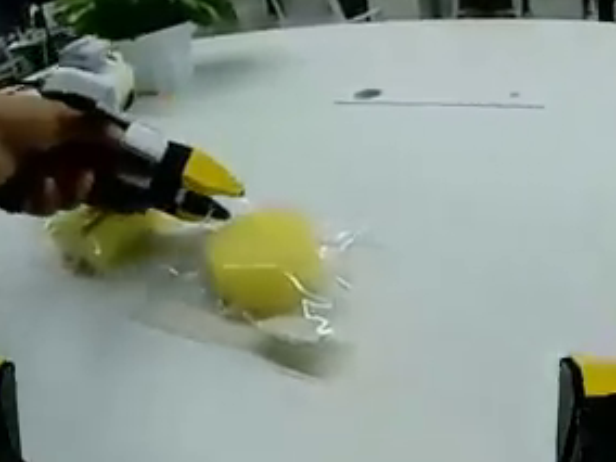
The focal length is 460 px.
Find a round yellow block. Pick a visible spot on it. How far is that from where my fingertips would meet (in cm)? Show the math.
Where the fingertips would meet: pixel (326, 353), depth ≈ 12.8 cm
Round yellow block: pixel (263, 259), depth ≈ 28.9 cm
Forward = object depth - fingertip depth = 28.9 - 12.8 = 16.1 cm
Right of the fingertips ≈ -2.8 cm
Down from the fingertips ≈ 0.4 cm
Straight-line distance = √(forward² + right² + down²) = √(16.1² + (-2.8)² + 0.4²) = 16.3 cm
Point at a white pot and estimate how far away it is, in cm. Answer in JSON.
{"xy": [161, 55], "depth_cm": 83.0}
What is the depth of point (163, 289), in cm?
33.7
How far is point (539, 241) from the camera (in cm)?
30.0
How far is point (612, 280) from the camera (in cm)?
24.4
